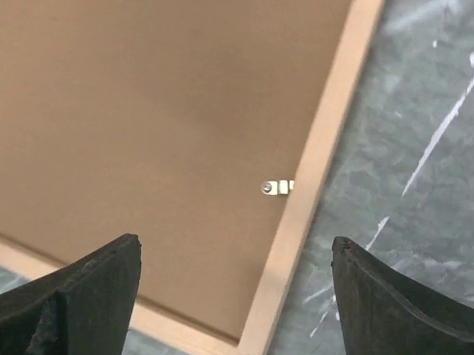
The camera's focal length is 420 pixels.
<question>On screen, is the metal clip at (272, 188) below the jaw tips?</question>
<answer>No.</answer>
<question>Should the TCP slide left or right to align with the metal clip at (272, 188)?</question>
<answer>Right.</answer>
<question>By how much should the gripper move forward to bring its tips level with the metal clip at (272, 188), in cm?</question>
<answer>8.0cm.</answer>
